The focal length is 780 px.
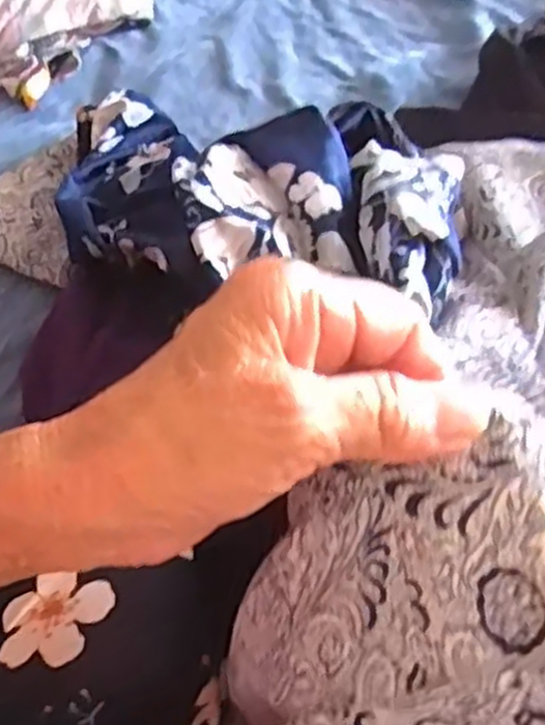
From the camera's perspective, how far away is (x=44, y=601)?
296 mm

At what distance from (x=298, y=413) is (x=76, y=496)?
0.061 meters

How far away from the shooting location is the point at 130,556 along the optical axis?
21.9 cm

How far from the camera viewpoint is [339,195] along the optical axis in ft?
1.236

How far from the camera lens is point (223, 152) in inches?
15.95

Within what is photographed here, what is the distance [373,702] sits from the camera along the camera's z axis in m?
0.210

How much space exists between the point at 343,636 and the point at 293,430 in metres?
0.069

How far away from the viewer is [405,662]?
21.1cm

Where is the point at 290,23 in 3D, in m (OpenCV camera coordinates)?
(0.007, -0.258, 0.658)

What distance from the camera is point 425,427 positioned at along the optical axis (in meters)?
0.217

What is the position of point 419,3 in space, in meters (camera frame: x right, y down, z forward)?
(0.106, -0.276, 0.691)

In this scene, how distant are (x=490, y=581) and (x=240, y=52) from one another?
51.5cm

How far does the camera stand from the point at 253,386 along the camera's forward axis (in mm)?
198

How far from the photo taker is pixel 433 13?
2.246 feet

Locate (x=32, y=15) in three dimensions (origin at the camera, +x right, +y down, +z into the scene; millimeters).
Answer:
(-169, -237, 552)

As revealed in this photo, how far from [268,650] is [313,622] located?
1.06 inches

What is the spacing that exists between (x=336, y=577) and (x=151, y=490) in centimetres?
6.7
